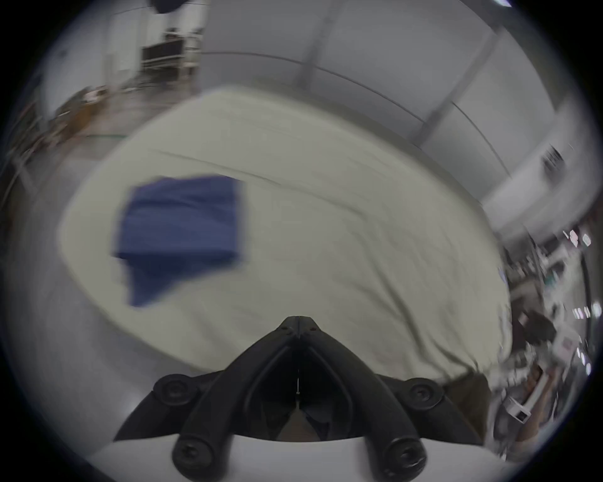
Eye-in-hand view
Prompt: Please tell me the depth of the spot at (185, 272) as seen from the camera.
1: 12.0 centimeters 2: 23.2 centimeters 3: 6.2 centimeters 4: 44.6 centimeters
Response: 2

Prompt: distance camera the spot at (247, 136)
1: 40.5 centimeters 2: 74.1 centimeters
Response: 1

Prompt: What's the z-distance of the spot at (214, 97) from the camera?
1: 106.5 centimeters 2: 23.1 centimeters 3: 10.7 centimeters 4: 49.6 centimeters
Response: 4

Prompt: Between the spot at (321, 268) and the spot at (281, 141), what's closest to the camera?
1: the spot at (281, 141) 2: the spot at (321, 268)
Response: 2

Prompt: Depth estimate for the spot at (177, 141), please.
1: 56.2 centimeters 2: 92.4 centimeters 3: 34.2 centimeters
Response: 3

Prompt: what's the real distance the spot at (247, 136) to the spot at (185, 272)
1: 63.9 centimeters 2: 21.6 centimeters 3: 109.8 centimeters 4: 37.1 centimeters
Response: 4

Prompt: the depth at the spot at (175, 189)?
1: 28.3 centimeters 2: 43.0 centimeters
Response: 1

